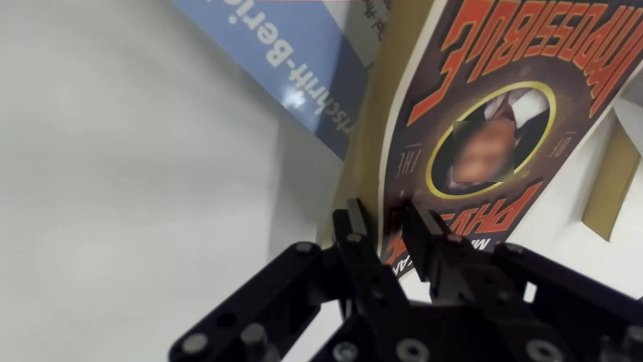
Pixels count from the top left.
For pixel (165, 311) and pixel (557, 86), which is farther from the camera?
pixel (165, 311)
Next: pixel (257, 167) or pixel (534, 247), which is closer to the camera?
pixel (257, 167)
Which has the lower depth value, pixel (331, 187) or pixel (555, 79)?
pixel (555, 79)
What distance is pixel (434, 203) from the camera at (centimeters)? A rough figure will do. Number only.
17
